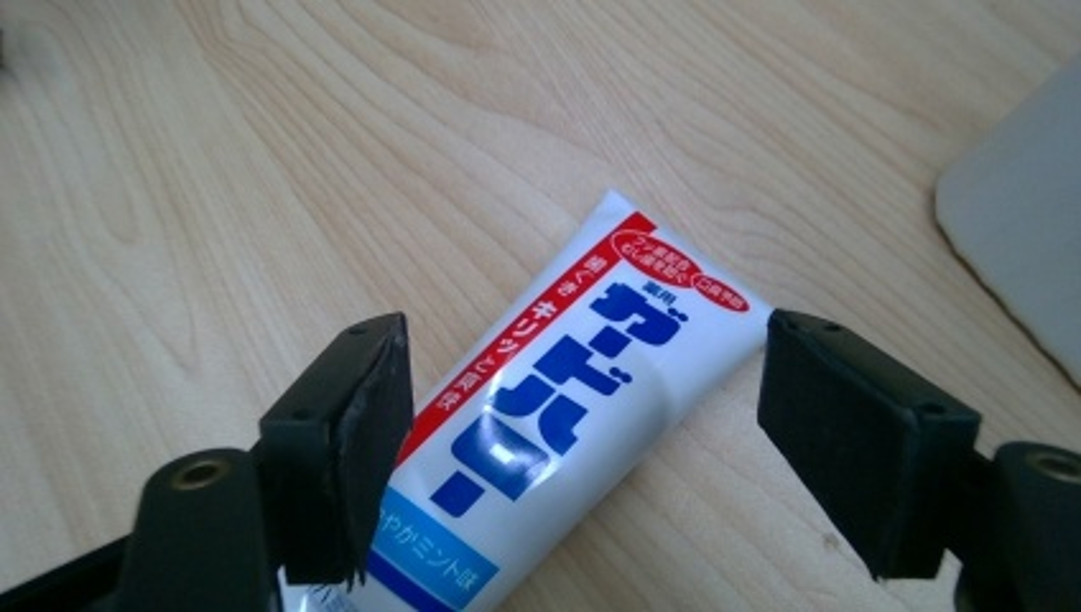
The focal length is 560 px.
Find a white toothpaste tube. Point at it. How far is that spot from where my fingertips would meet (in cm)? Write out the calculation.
Where the fingertips would meet: at (583, 338), depth ≈ 11.2 cm
White toothpaste tube: at (633, 327), depth ≈ 13.2 cm
Forward = object depth - fingertip depth = 13.2 - 11.2 = 2.0 cm
Right of the fingertips ≈ 1.4 cm
Down from the fingertips ≈ -0.1 cm
Total distance = √(forward² + right² + down²) = √(2.0² + 1.4² + (-0.1)²) = 2.4 cm
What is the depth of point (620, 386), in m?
0.12
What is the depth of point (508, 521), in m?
0.11
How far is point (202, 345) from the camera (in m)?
0.15
